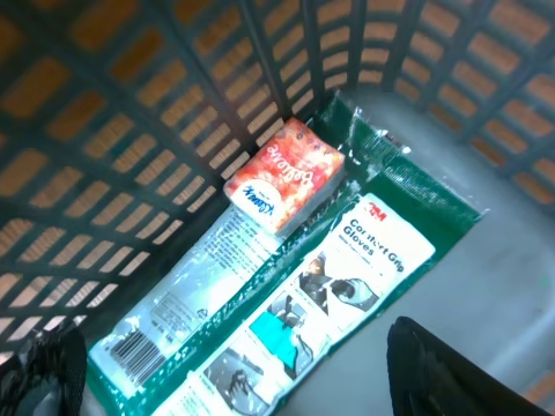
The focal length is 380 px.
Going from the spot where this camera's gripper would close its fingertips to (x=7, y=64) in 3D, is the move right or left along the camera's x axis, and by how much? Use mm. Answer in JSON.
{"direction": "left", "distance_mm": 82}

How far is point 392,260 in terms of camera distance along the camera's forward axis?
0.267 m

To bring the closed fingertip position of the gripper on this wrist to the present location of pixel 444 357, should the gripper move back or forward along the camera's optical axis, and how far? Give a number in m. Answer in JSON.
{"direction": "back", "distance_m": 0.023}

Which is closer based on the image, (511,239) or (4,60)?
(4,60)

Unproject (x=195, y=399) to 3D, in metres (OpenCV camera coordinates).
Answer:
(-0.059, 0.137, 0.264)

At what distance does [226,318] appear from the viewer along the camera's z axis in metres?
0.270

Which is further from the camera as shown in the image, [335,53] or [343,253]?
[343,253]

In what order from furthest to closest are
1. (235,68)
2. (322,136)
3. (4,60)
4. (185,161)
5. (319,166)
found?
(322,136)
(319,166)
(185,161)
(235,68)
(4,60)

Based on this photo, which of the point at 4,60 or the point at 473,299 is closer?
the point at 4,60

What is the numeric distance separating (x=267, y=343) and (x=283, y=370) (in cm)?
2.1

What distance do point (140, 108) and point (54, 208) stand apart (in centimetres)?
6.8

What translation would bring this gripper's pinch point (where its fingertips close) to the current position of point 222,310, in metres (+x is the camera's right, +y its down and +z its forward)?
(-0.031, 0.041, 0.177)

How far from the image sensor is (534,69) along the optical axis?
0.585 ft

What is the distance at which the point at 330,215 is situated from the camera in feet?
0.898

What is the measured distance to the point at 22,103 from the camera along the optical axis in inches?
5.17

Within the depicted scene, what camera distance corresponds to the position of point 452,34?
0.193m

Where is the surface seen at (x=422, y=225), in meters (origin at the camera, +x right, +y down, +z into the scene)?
(0.100, 0.012, 0.269)

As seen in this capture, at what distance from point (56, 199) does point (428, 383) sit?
178mm

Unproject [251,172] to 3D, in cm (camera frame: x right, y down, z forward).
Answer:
(-1.9, -2.5, 26.4)

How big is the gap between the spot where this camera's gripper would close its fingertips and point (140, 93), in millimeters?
126

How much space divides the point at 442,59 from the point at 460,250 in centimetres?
13.1

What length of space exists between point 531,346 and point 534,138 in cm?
13.0

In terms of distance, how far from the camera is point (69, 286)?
23.7cm

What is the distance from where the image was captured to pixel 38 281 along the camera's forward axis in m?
0.212

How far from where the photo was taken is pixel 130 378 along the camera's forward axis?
0.886 ft

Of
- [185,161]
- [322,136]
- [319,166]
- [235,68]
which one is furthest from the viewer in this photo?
[322,136]

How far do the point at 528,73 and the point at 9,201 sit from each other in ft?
0.801
